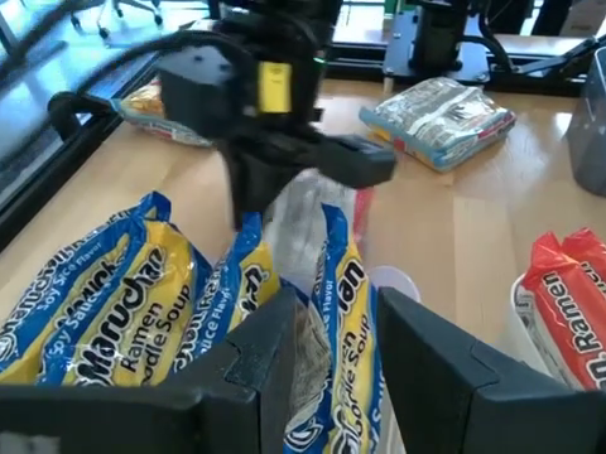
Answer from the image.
If the picture loses rows of pixels from its bottom, does the blue-yellow packet at pixel (341,429) outlast the red-orange packet at pixel (591,351)? no
From the camera's view, is the claim 'the red-orange packet at pixel (591,351) is not left of the blue-yellow packet at pixel (341,429)' mistaken? no
If the red-orange packet at pixel (591,351) were moved to the opposite side of the gripper, would it then be to the left of the gripper from the camera's view? yes
